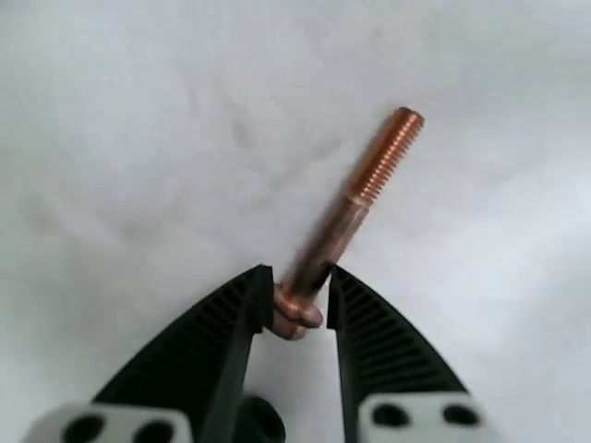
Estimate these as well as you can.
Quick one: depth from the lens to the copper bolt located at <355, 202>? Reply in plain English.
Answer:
13.2cm from the camera.
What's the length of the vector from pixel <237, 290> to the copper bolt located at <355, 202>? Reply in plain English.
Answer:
Approximately 4.6cm.
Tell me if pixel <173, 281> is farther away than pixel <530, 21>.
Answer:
yes
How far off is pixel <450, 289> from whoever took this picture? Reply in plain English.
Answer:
Roughly 14.2cm from the viewpoint.
